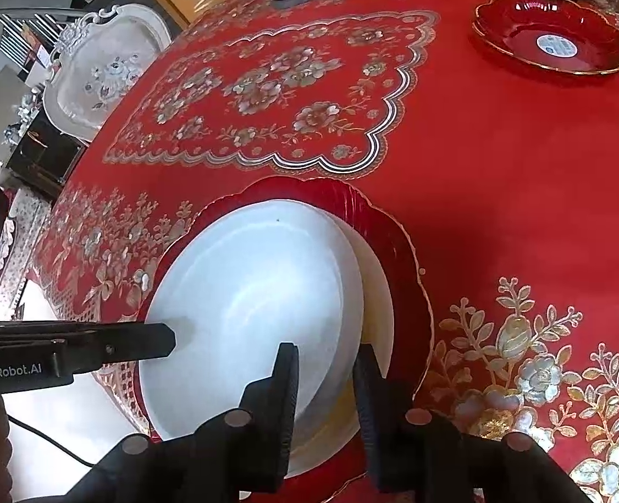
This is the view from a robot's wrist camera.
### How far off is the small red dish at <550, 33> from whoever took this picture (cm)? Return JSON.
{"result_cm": 22.7}

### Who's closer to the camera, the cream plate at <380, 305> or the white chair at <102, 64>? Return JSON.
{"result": "cream plate"}

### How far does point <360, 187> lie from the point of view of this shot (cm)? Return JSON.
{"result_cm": 24.7}

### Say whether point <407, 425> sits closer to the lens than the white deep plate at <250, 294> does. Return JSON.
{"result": true}

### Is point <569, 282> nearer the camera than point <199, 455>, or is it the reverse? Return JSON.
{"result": "point <199, 455>"}

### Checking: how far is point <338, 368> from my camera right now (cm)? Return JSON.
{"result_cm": 11.5}

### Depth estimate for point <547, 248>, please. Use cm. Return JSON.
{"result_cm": 16.8}

